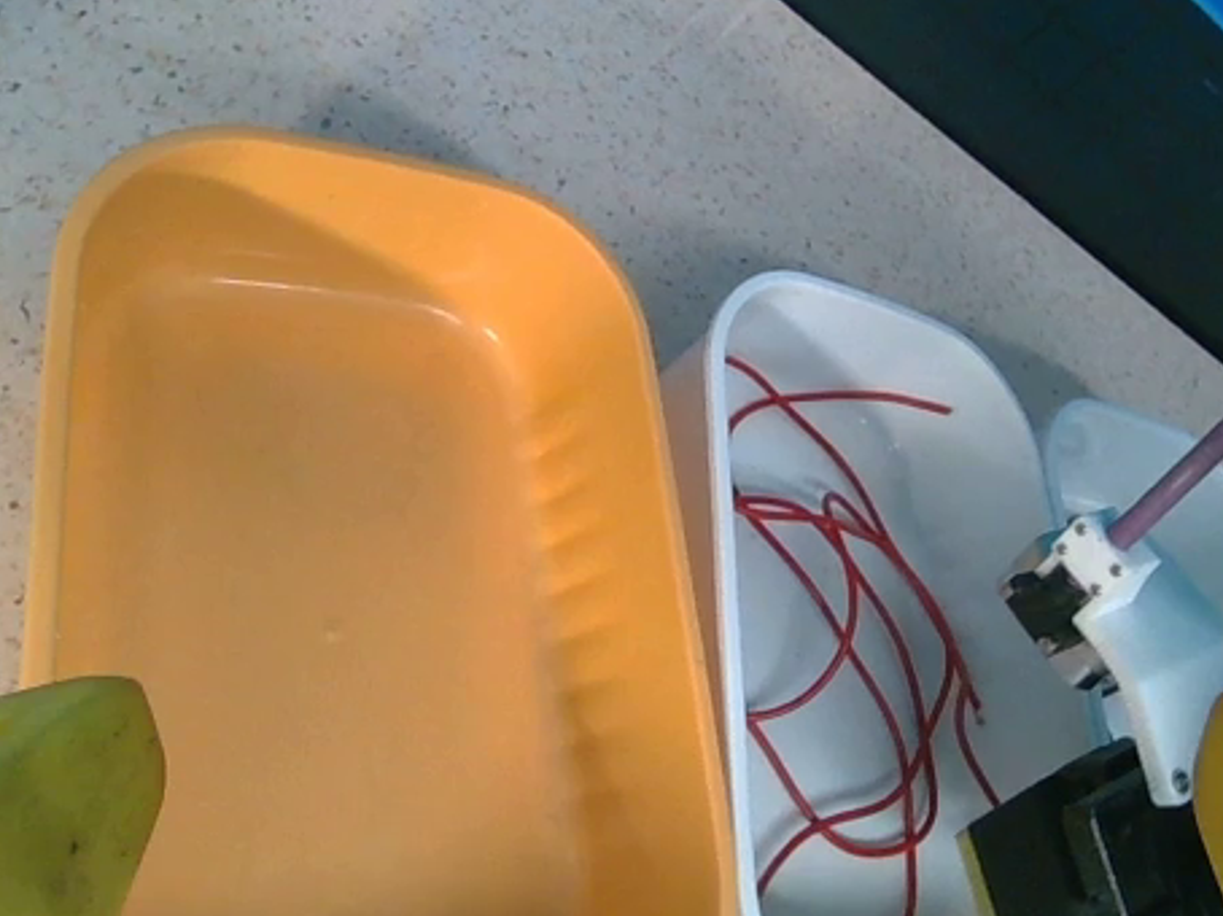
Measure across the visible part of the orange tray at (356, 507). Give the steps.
Real span ≈ 16.1 cm
Edges: (33, 567), (682, 567)
Apparent span = 682 − 33 = 649 px
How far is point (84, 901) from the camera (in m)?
0.08
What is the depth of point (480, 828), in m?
0.30
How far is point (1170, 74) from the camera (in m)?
0.55
